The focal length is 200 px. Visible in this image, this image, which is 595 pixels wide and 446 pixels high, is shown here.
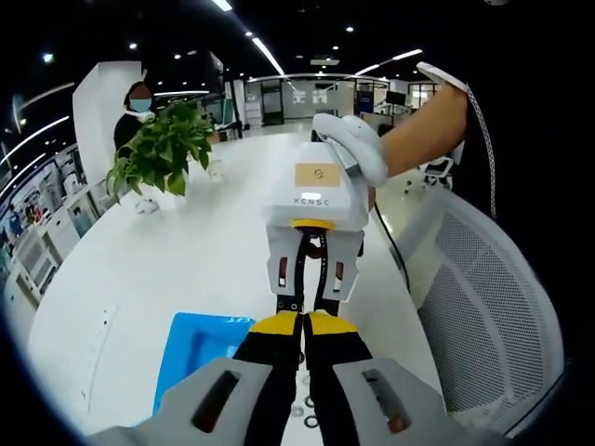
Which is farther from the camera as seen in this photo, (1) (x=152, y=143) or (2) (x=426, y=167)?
(2) (x=426, y=167)

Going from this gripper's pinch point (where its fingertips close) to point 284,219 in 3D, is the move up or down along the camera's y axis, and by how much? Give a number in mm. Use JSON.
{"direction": "up", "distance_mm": 61}

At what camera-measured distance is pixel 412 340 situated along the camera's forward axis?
21.1cm

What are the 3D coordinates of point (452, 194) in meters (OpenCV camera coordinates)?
(0.253, -0.049, 0.257)

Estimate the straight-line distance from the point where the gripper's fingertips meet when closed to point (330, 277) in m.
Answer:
0.050

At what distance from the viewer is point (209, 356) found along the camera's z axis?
20.6 centimetres

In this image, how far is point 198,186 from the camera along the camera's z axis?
710mm

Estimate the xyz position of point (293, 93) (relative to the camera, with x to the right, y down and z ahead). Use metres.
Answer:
(-0.265, -4.064, 5.167)

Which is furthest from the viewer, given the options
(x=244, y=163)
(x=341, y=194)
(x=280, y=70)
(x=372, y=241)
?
(x=280, y=70)

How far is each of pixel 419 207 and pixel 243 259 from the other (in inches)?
13.98

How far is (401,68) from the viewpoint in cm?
390.1

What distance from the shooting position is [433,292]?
277 millimetres

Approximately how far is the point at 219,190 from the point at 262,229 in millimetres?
308

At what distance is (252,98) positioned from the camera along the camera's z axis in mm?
5219

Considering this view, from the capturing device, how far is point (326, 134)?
114 millimetres

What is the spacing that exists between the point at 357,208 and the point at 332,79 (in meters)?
6.562

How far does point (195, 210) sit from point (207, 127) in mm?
270

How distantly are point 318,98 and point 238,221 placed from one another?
617.4cm

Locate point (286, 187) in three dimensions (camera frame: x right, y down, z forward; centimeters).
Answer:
(-0.8, -2.0, 10.7)

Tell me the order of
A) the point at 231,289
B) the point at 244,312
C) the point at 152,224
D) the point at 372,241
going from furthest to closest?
the point at 152,224 → the point at 372,241 → the point at 231,289 → the point at 244,312

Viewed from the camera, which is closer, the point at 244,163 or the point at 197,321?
the point at 197,321

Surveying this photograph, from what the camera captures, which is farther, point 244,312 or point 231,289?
point 231,289

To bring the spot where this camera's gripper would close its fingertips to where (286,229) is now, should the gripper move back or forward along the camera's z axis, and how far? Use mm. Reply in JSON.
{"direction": "forward", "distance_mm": 50}

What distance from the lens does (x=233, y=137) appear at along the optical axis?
1.789m

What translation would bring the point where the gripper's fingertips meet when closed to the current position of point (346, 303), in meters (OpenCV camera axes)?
(0.065, 0.065, 0.165)

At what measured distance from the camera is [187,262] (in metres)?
0.365

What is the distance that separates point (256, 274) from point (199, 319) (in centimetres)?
14.2
